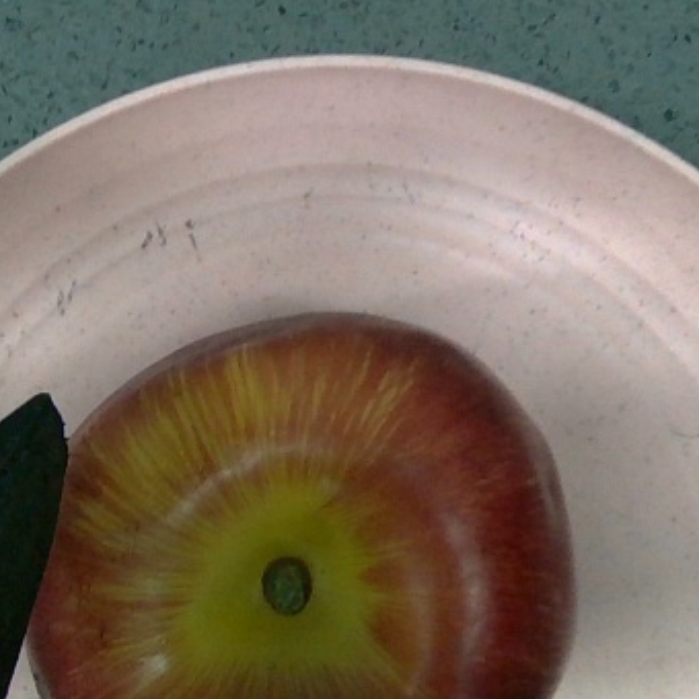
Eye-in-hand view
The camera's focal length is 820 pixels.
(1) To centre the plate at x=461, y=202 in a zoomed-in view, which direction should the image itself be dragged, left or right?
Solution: Left
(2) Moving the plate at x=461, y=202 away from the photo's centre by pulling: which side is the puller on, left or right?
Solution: Right
